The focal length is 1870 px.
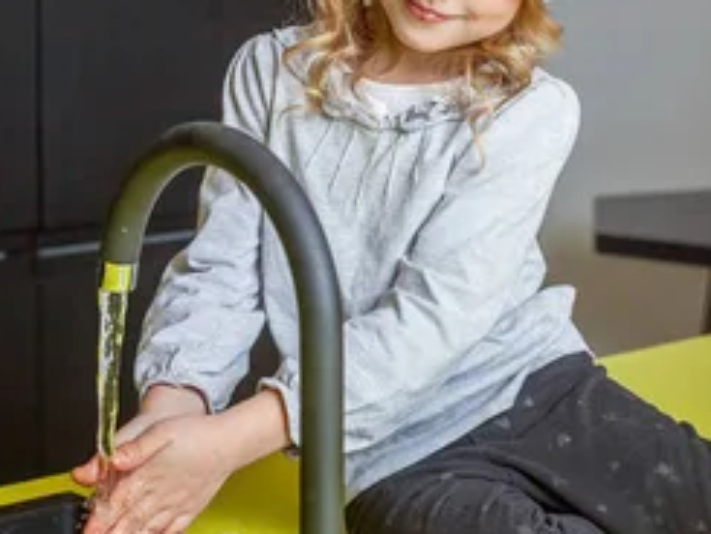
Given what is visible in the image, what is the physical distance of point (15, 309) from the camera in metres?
2.43

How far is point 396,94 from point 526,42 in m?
0.10

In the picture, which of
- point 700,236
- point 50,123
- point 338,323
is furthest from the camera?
point 700,236

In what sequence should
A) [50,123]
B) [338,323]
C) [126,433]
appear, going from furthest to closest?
[50,123], [126,433], [338,323]

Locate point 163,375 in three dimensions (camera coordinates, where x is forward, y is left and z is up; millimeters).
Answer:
(1314, 134, -76)

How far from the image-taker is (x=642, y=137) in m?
4.11

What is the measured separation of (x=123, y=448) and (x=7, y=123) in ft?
4.17

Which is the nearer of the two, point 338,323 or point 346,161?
point 338,323

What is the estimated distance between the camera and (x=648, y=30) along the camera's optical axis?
4.07 m

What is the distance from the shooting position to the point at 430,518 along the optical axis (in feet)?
4.05

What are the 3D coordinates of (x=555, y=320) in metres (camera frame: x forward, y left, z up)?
(1.42, -0.15, -0.04)

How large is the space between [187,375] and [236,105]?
0.78 ft

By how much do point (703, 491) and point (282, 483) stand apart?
1.28 feet

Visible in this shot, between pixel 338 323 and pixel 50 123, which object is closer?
pixel 338 323

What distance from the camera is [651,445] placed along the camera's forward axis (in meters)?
1.31

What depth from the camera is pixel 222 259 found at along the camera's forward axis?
1401 millimetres

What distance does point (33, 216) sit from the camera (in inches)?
96.3

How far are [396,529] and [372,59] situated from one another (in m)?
0.37

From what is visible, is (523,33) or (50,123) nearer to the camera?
(523,33)

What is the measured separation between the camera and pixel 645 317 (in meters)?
4.21

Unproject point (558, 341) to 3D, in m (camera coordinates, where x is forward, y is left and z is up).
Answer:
(1.42, -0.15, -0.06)

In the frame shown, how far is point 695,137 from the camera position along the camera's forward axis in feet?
13.9

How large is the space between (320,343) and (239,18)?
5.83ft
